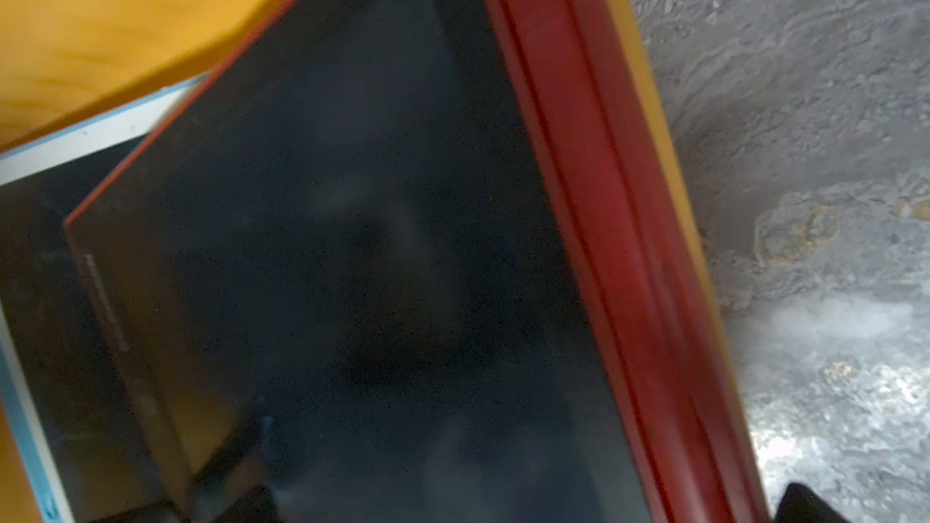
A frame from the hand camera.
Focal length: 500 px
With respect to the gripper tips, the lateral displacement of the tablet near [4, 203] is 21.9 cm left.
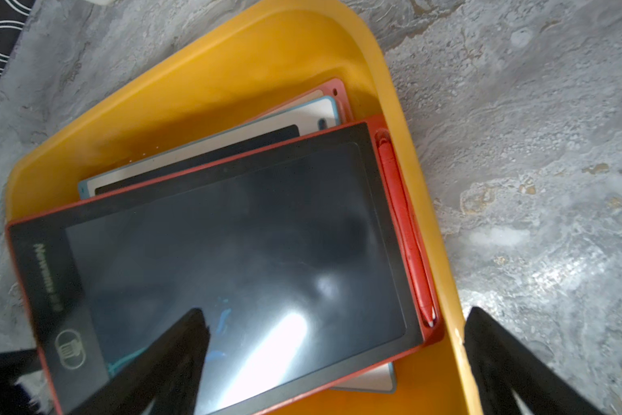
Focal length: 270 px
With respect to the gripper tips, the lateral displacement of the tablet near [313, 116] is 1.9 cm left.
